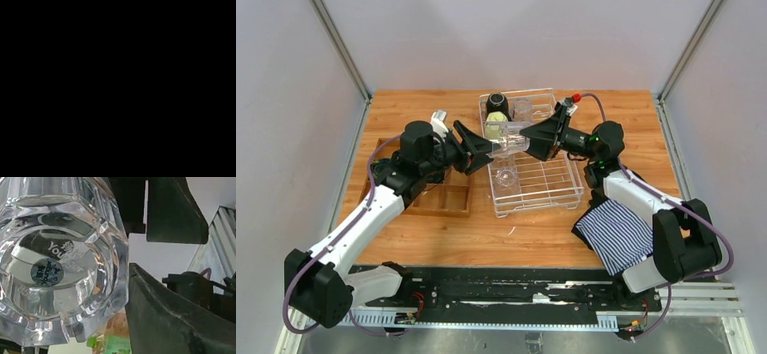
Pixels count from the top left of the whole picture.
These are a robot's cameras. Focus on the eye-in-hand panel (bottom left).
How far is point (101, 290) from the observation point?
0.135m

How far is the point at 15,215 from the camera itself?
4.53 inches

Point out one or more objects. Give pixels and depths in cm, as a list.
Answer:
- tumbler (46, 255): 12.7 cm

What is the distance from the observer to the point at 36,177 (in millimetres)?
135

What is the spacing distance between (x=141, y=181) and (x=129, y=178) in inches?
0.52

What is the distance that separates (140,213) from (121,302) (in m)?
0.158

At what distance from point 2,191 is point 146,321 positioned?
0.248ft

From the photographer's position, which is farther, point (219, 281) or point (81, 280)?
point (219, 281)

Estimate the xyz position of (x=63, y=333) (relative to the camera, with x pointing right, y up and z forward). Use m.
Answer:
(-0.023, -0.028, 0.141)

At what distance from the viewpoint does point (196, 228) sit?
0.682 ft

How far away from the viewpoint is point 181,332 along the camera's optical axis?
0.264 ft

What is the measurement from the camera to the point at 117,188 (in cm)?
26.7

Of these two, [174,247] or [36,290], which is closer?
[36,290]

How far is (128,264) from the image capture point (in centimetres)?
13.0

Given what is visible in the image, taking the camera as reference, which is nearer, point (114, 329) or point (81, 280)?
point (81, 280)

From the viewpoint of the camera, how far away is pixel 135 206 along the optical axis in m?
0.279

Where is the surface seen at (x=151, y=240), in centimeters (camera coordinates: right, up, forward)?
(2.5, 2.0, 26.5)

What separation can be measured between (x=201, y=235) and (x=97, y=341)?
0.855 meters
